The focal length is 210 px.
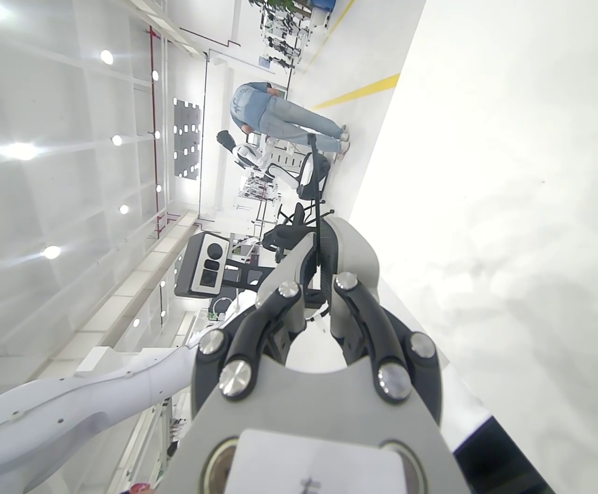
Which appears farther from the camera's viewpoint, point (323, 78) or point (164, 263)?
point (164, 263)

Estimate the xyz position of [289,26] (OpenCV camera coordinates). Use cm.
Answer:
(-62.6, -472.4, 482.1)

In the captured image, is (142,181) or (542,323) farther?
(142,181)

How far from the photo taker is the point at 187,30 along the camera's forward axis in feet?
17.975

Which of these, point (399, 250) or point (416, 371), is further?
point (399, 250)

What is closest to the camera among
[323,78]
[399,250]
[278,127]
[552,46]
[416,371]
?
[416,371]

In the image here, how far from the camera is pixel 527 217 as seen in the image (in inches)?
8.27

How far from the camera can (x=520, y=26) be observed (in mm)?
245

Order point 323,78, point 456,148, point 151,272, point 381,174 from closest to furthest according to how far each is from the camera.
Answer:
point 456,148 < point 381,174 < point 323,78 < point 151,272

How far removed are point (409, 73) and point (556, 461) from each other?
592 millimetres

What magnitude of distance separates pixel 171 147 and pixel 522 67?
7.715 metres

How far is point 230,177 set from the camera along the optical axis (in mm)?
6361

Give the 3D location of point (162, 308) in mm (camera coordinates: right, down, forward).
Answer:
(-4271, 2128, 5769)

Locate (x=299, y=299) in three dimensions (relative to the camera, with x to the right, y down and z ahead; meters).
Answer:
(-0.007, 0.027, 0.084)

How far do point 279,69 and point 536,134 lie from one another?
7.495 metres

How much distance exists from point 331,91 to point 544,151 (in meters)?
3.911

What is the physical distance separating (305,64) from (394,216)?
656.9 centimetres

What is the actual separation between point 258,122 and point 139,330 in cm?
592.2

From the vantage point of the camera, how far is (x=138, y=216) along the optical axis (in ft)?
18.009

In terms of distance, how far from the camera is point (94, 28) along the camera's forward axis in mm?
3751

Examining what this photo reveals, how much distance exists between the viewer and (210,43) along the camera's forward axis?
5689 millimetres

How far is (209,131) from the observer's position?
20.472 feet

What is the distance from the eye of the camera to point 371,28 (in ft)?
7.753
